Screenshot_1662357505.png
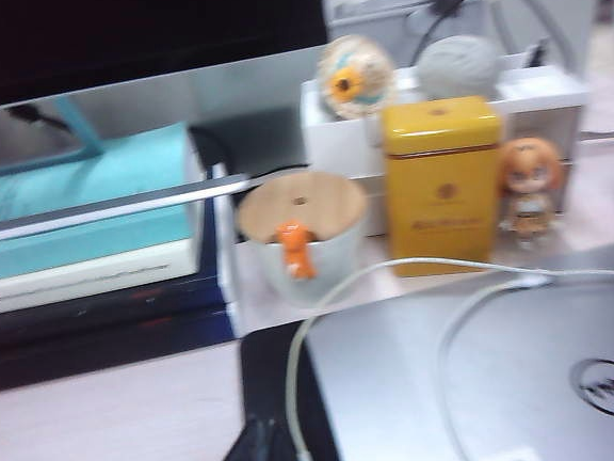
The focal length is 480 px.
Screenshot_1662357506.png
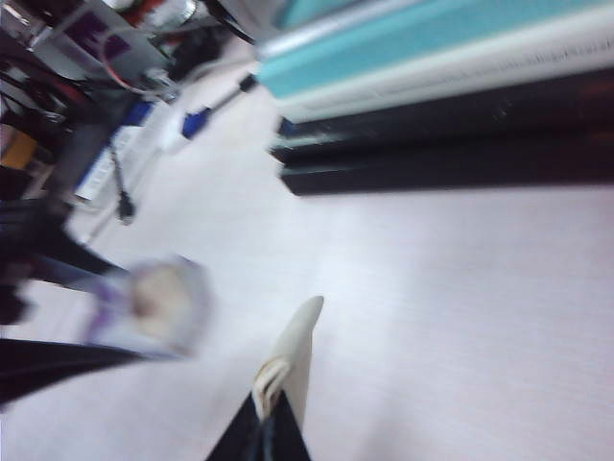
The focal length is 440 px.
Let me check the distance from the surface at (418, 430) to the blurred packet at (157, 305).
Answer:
14.1 centimeters
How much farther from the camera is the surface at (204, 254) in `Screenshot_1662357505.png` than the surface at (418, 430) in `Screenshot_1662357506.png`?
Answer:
18.8 centimeters
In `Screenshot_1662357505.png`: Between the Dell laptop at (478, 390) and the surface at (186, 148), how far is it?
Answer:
34.1 centimeters
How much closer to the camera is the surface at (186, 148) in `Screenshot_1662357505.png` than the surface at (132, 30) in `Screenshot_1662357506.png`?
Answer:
22.2 centimeters
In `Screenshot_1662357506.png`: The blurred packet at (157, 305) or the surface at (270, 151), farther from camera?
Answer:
the surface at (270, 151)
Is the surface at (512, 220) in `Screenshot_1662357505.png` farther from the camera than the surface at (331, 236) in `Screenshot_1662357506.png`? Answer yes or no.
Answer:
yes
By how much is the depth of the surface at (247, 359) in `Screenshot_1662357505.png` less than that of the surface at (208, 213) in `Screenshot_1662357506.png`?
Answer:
9.1 centimeters
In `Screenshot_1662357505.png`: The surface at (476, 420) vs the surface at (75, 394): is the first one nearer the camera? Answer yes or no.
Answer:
yes
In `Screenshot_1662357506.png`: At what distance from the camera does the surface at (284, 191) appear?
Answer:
38.8 centimeters
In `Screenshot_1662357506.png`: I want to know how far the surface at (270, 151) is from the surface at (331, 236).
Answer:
8.7 centimeters
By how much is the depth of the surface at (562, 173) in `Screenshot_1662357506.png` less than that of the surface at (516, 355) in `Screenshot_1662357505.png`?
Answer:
8.0 centimeters
